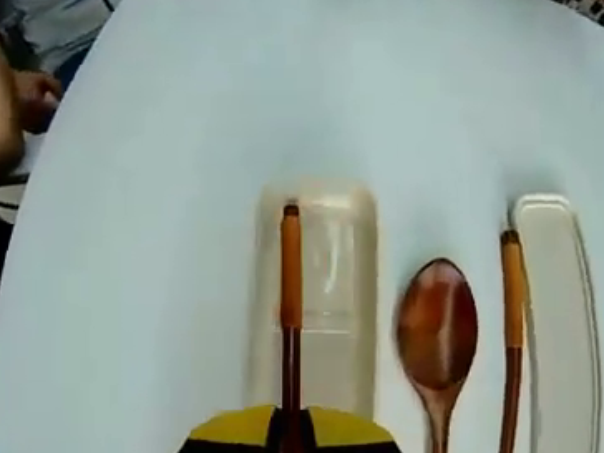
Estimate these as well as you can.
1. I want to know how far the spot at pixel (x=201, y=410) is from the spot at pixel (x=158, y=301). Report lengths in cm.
5.6 centimetres
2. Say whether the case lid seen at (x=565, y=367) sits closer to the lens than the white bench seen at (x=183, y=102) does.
yes
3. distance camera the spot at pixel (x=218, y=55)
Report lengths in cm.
21.6 centimetres
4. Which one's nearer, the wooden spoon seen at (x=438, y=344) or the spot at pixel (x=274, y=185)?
the wooden spoon seen at (x=438, y=344)
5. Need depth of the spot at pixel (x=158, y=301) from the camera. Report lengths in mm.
157 millimetres
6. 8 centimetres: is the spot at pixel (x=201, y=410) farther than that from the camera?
yes
